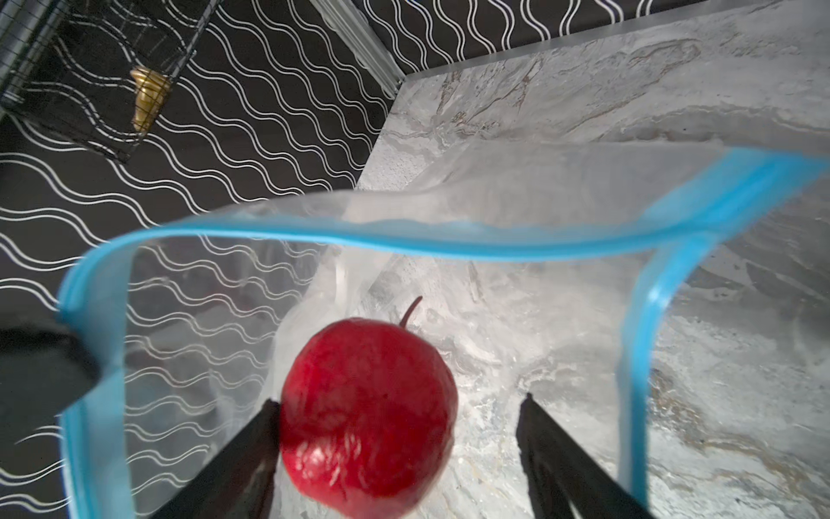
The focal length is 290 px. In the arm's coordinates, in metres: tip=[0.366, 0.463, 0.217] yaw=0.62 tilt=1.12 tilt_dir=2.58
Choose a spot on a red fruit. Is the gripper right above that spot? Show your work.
Red fruit: pixel (368, 404)
Going straight down, the gripper lands at: (396, 417)
Offset right in the image ≈ 0.005 m (measured in the arm's xy plane; from this camera angle, the point appears left of the landing spot)
Offset up in the image ≈ 0.002 m
Image right, in the arm's axes = (cos(yaw), sin(yaw)) = (cos(0.62), sin(0.62)) = (0.814, 0.581)
Image up, in the arm's axes = (-sin(yaw), cos(yaw)) = (-0.581, 0.814)
Move = offset right × image right + offset up × image up = 0.005 × (0.814, 0.581) + 0.002 × (-0.581, 0.814) = (0.003, 0.005) m
New position = tip + move = (0.366, 0.463) + (0.003, 0.005) = (0.369, 0.468) m
Distance to move = √(0.003² + 0.005²) = 0.006 m
Lined up (within 0.02 m)? 0.006 < 0.02, so yes
